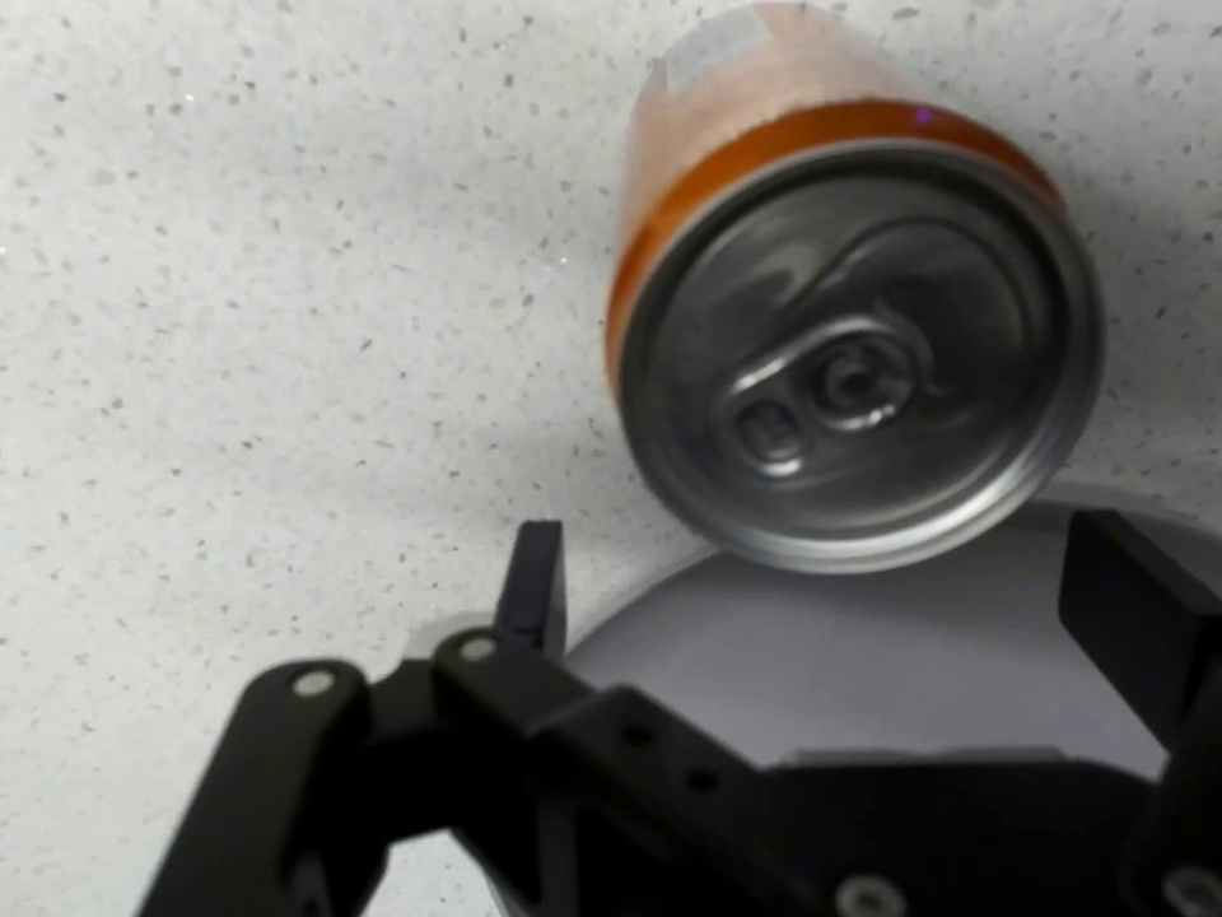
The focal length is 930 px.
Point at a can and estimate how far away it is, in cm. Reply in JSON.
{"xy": [854, 333], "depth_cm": 10.1}
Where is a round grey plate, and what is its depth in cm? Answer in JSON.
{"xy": [917, 657], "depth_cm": 26.1}
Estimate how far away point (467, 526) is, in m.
0.243
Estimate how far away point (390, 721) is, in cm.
10.9
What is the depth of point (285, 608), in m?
0.259
